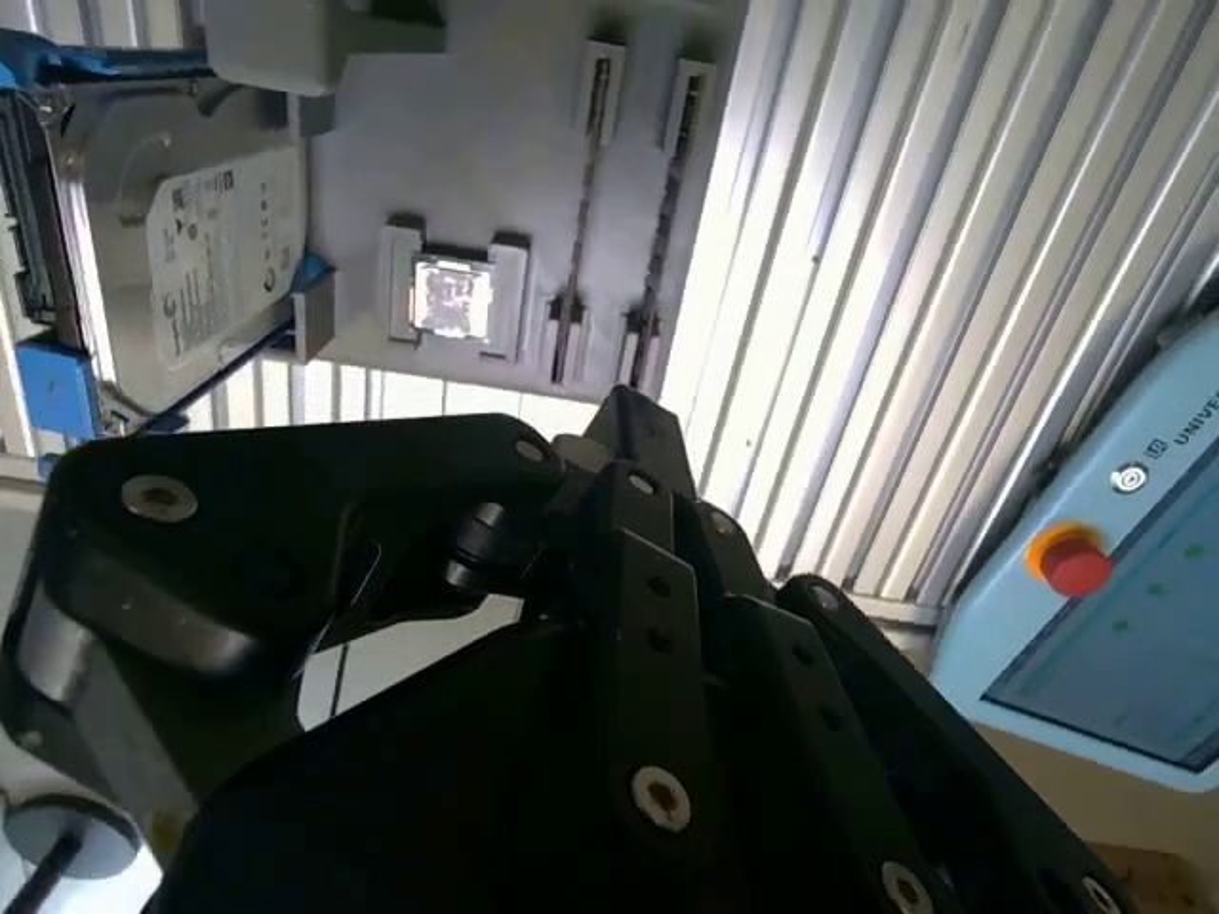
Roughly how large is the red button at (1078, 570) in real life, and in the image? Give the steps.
True size ≈ 2.9 cm
Opposite edges: (1053, 545), (1097, 589)
Size in pixels = √((1097 − 1053)² + (589 − 545)²) = 62 px
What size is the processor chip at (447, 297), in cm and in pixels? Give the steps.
True size ≈ 3.6 cm
Opposite edges: (411, 294), (491, 301)
Size in pixels = √((491 − 411)² + (301 − 294)²) = 80 px
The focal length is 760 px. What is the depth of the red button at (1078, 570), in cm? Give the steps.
Depth = focal length × true size / size in pixels = 760 × 2.9 / 62 = 35.5 cm
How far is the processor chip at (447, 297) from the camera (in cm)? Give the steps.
Depth = focal length × true size / size in pixels = 760 × 3.6 / 80 = 34.2 cm
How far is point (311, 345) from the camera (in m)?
0.328
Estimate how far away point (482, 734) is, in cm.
7.1
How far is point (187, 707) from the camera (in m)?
0.066
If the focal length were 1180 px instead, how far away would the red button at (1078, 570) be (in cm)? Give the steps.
Depth = focal length × true size / size in pixels = 1180 × 2.9 / 62 = 55.2 cm
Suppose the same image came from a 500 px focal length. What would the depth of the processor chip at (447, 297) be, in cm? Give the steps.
Depth = focal length × true size / size in pixels = 500 × 3.6 / 80 = 22.5 cm
